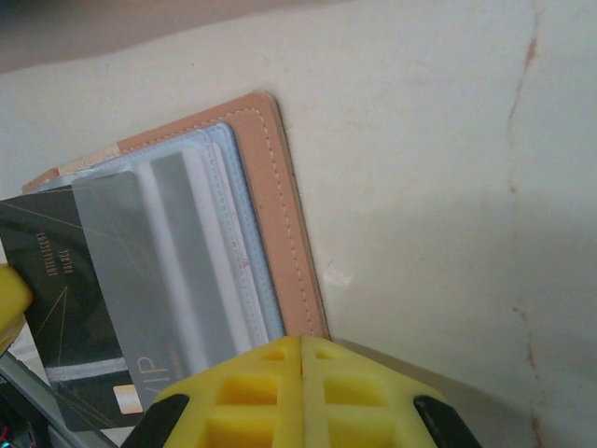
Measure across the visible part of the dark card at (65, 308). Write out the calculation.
Actual span ≈ 8.6 cm
Edges: (29, 195), (103, 428)
Span in the image = sqrt((103 - 29)^2 + (428 - 195)^2) = 244 px
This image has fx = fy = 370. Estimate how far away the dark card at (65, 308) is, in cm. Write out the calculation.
Depth = focal length * actual span / span in the image = 370 * 8.6 / 244 = 13.0 cm
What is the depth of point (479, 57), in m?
0.07
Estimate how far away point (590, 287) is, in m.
0.06
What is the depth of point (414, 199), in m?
0.08
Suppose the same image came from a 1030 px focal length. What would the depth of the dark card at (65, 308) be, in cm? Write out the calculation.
Depth = focal length * actual span / span in the image = 1030 * 8.6 / 244 = 36.3 cm
